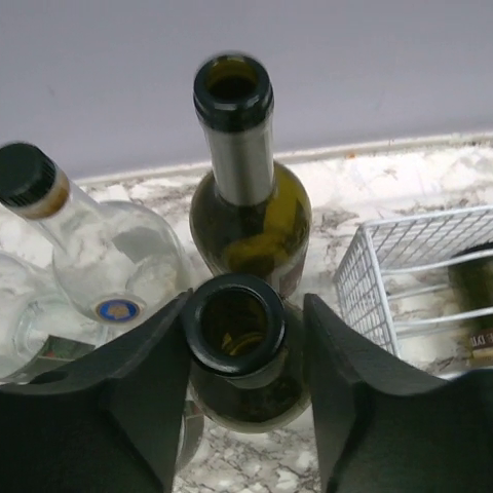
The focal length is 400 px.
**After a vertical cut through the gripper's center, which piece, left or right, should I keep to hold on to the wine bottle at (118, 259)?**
Left

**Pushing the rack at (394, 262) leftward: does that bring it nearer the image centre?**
Yes

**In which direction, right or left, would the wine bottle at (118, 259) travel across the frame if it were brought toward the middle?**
Right

